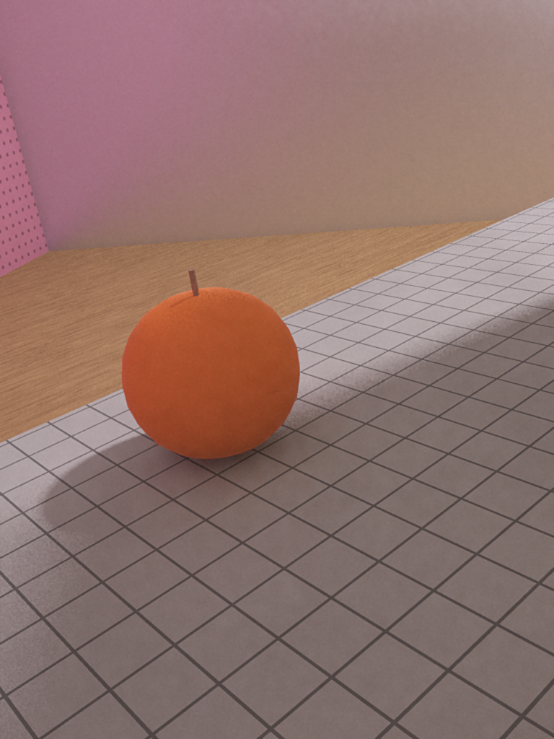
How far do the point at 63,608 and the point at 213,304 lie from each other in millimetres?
116

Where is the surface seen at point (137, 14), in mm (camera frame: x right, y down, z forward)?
(-594, -1512, 3193)

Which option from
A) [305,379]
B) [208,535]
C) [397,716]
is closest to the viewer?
[397,716]

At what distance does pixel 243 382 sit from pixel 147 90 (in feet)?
10.974

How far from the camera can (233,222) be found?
3475mm

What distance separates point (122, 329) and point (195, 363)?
7.670 ft

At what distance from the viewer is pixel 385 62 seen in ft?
9.823

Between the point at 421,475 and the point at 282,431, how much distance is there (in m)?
0.068

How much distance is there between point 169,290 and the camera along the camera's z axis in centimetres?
288.7

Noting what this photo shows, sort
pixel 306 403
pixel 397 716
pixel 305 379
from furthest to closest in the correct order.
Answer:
1. pixel 305 379
2. pixel 306 403
3. pixel 397 716

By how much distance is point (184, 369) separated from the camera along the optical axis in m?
0.266

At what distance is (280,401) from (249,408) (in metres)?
0.015

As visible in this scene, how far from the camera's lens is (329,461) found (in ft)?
0.944

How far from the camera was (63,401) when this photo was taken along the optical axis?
206.3cm

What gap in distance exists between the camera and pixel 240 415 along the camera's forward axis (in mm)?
271

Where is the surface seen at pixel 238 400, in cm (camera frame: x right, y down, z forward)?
(-1.4, 1.1, 26.8)

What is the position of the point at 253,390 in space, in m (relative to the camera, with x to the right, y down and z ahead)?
(-0.008, 0.008, 0.270)

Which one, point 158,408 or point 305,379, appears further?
point 305,379

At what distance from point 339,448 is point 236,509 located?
0.052 meters

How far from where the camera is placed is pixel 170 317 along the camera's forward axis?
10.87 inches

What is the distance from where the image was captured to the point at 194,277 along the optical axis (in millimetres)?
283
